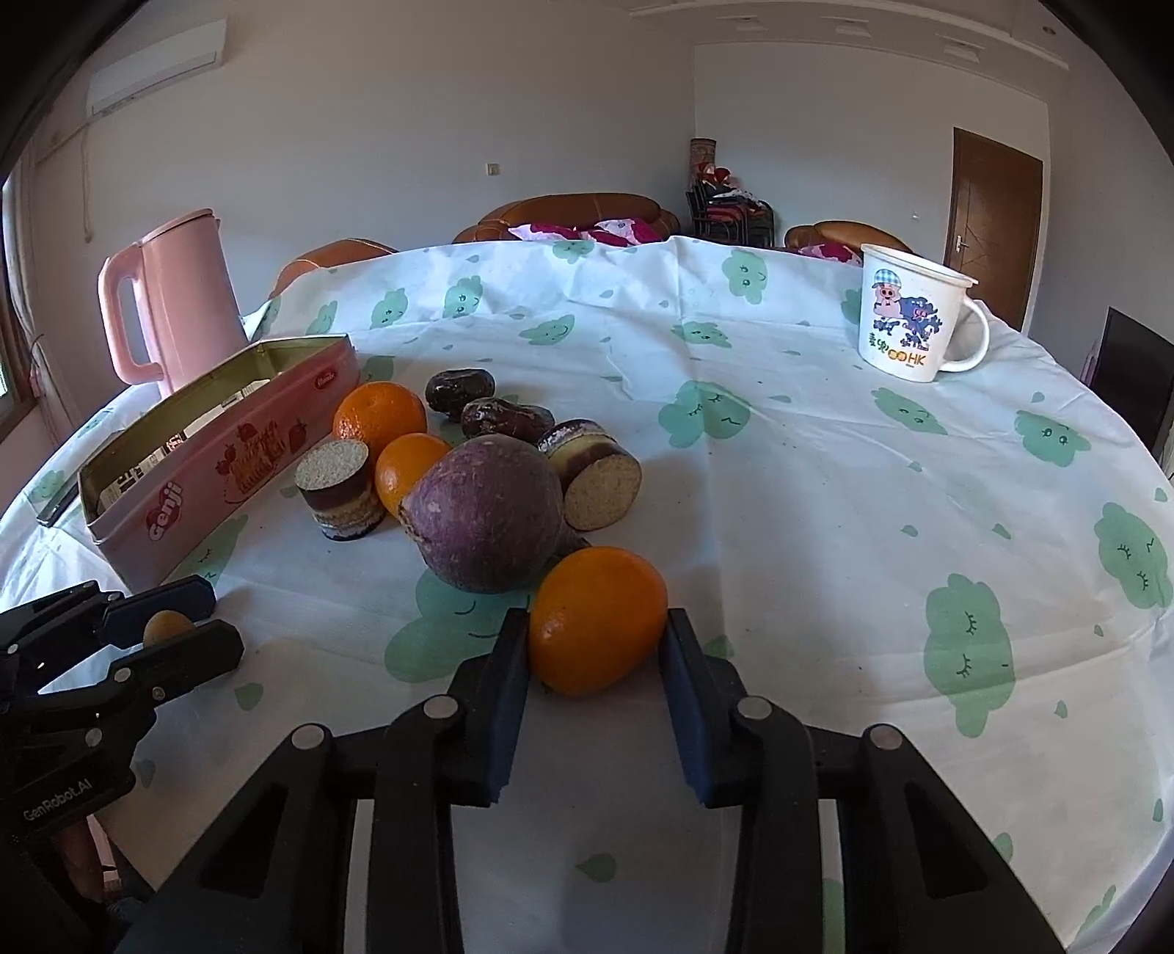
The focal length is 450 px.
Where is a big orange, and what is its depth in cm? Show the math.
Location: (601, 607)
Opposite edges: (539, 677), (647, 561)
Size in pixels = sqrt((647 - 539)^2 + (677 - 561)^2) = 158 px
True size ≈ 4.0 cm
Depth = focal length * true size / size in pixels = 450 * 4.0 / 158 = 11.4 cm
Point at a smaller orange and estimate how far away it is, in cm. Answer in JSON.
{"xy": [409, 455], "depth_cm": 16.0}
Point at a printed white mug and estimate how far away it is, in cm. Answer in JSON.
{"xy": [915, 299], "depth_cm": 24.5}
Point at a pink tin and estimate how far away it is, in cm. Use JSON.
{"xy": [213, 442], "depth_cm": 16.8}
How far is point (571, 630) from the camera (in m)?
0.103
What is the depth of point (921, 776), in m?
0.051
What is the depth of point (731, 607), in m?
0.131
